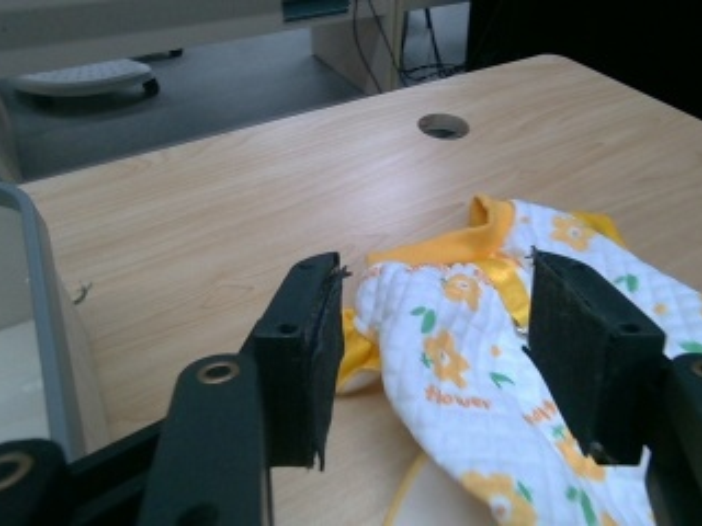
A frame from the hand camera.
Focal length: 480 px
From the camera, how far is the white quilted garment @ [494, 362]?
In camera coordinates, the white quilted garment @ [494, 362] has a depth of 24.1 cm.

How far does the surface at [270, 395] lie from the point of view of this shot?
In this image, the depth of the surface at [270, 395] is roughly 7.3 cm.

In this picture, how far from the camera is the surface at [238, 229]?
The surface at [238, 229] sits 34.1 cm from the camera.

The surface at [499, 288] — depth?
Seen from the camera, the surface at [499, 288] lies at a depth of 27.1 cm.

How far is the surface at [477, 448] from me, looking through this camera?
The distance between the camera and the surface at [477, 448] comes out to 18.5 cm.

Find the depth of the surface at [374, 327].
The depth of the surface at [374, 327] is 25.0 cm.

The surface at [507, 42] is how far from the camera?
The surface at [507, 42] appears at a camera distance of 127.9 cm.

